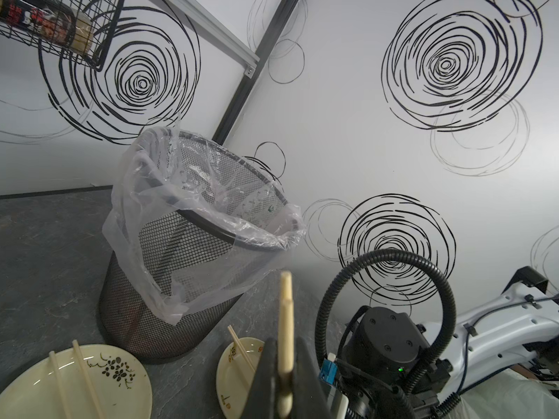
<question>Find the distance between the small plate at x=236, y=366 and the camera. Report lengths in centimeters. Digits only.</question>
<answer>42.3</answer>
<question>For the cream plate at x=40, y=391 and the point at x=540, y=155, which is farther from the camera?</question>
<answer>point at x=540, y=155</answer>
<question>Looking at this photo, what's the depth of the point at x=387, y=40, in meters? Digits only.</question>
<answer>0.621</answer>
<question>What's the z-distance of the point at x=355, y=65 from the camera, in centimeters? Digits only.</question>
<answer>65.7</answer>
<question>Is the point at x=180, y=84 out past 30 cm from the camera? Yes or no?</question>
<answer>Yes</answer>
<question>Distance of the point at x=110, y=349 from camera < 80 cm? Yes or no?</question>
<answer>Yes</answer>
